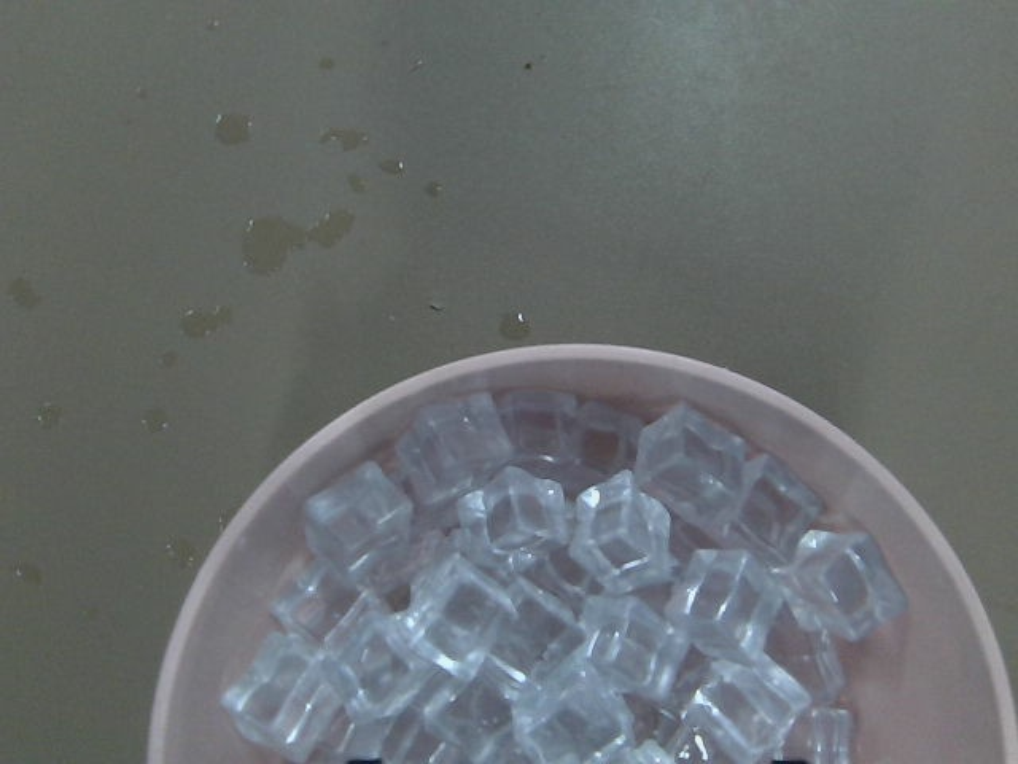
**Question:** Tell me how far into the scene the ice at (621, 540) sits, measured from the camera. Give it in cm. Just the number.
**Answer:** 20.3

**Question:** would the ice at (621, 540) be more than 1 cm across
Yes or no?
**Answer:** Yes.

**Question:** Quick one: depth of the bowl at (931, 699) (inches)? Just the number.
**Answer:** 7.4

